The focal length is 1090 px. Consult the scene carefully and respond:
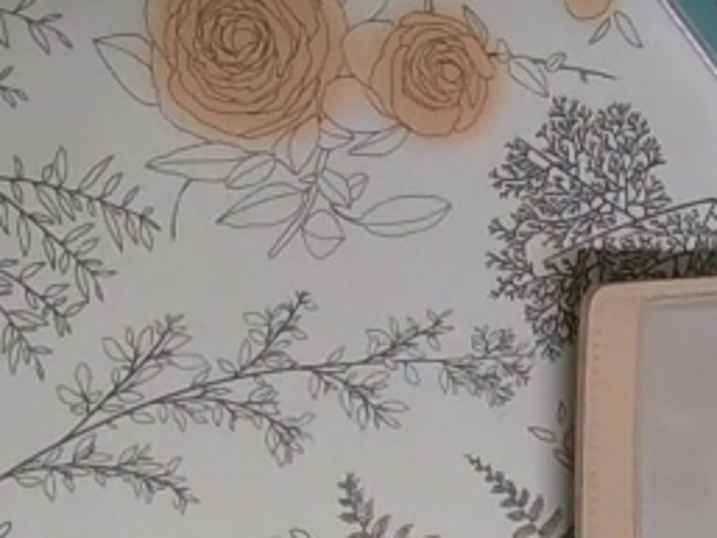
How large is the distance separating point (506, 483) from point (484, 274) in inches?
1.88

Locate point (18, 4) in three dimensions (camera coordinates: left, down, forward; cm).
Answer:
(6.1, -4.8, 20.0)

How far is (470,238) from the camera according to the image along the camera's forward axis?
0.24 meters

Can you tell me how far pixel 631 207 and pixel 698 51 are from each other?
4.1cm

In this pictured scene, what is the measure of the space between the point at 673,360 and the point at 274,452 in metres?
0.09

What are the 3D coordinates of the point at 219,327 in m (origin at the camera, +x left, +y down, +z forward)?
(0.027, 0.012, 0.218)

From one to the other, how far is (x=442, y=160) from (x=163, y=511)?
0.09 m

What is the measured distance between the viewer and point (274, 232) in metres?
0.22

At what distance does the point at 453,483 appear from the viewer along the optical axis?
9.41 inches

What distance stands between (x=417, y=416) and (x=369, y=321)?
0.02 metres

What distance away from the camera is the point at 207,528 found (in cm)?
22.0

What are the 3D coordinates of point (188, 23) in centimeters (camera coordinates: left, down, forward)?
(3.2, -4.7, 21.1)

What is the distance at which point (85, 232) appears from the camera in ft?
0.68

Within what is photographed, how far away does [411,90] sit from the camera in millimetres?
229

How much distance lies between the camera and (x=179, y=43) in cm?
21.1

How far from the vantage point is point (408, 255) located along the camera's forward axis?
0.758 ft

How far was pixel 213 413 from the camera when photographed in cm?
21.9

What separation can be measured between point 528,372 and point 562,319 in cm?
1.4
